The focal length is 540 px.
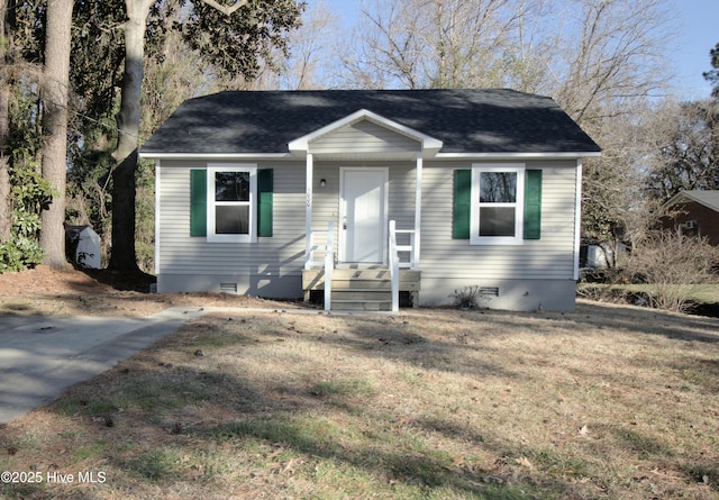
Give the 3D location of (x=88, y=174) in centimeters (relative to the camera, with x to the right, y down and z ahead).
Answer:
(-920, -255, 1827)

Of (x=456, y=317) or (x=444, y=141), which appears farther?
(x=444, y=141)

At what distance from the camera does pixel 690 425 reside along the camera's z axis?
4203mm

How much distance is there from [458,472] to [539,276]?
8241mm

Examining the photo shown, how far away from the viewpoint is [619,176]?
742 inches

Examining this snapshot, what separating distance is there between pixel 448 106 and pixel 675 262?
21.6 ft

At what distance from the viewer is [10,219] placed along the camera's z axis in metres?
11.2

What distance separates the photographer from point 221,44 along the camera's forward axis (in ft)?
53.9

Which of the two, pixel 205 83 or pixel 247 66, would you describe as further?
pixel 205 83

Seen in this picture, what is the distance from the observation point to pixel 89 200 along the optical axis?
18984mm

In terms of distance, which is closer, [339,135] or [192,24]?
[339,135]

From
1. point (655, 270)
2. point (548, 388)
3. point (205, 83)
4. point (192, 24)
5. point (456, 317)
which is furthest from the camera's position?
point (205, 83)

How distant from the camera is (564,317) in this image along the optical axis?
9719 mm

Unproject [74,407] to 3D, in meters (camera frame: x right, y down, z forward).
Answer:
(-2.16, 1.19, 4.08)

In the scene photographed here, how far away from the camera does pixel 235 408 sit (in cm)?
419

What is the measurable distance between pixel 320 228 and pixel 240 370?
20.6 feet

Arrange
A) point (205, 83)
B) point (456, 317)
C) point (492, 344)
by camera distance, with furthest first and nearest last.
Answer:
point (205, 83) > point (456, 317) > point (492, 344)

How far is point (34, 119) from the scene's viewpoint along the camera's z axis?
40.7ft

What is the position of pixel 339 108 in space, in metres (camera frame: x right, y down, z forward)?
(-0.47, -3.37, 12.82)

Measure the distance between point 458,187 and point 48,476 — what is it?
9.00 m

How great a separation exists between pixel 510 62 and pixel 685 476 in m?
19.2

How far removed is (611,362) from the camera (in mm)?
6207

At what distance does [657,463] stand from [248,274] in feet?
29.0
